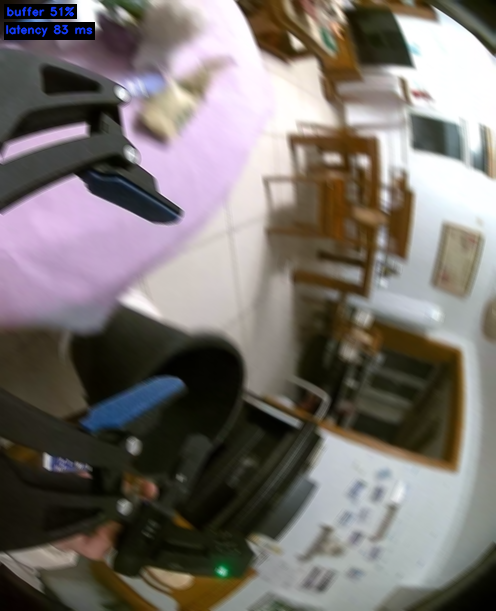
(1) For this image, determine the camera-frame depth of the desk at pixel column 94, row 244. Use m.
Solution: 0.17 m
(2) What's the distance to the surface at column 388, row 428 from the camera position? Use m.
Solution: 3.79 m
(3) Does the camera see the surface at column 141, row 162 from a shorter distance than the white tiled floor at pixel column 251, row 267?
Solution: yes
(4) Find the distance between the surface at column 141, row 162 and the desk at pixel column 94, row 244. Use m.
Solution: 0.09 m
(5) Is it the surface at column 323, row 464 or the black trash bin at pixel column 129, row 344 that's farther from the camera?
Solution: the surface at column 323, row 464
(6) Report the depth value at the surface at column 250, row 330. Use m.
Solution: 1.90 m
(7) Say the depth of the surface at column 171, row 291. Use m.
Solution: 1.17 m
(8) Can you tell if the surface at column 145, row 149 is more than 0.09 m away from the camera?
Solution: yes
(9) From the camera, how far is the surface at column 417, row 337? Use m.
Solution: 2.96 m
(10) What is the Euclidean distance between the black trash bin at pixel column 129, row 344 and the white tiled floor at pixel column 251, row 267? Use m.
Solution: 1.43 m
